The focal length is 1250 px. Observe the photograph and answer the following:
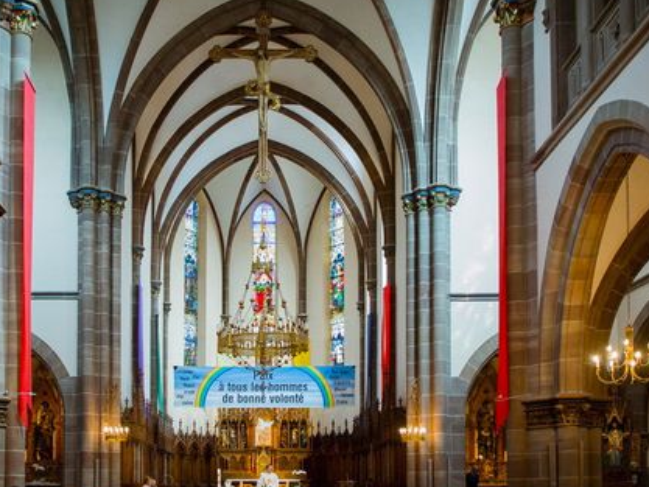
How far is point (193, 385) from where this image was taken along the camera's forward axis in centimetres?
3215

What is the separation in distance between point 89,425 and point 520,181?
39.0 feet

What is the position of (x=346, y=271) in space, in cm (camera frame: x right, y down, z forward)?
(70, 91, 4071)

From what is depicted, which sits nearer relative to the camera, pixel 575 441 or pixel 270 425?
pixel 575 441

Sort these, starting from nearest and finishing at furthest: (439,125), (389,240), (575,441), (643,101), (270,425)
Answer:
(643,101) < (575,441) < (439,125) < (389,240) < (270,425)

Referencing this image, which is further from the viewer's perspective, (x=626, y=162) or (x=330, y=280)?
(x=330, y=280)

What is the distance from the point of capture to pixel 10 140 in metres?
15.6

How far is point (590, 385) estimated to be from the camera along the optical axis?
15.3 m

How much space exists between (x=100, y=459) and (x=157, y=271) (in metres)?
11.0

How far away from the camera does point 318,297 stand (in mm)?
42542

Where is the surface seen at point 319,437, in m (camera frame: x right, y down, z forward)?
(-0.15, 5.98, 38.66)

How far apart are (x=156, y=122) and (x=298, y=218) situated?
43.3 ft

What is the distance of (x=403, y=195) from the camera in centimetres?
2573

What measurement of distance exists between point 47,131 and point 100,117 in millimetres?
1430

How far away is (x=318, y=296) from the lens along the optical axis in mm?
42542

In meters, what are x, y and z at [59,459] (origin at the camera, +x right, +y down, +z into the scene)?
(-5.55, 4.54, 26.24)

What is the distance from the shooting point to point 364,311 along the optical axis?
122 feet

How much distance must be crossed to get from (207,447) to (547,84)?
2583 cm

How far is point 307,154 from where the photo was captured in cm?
3657

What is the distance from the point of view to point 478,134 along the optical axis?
2549 cm

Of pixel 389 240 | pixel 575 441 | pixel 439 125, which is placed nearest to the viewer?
pixel 575 441

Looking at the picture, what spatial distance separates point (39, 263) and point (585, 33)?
14714 mm

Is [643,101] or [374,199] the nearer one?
[643,101]
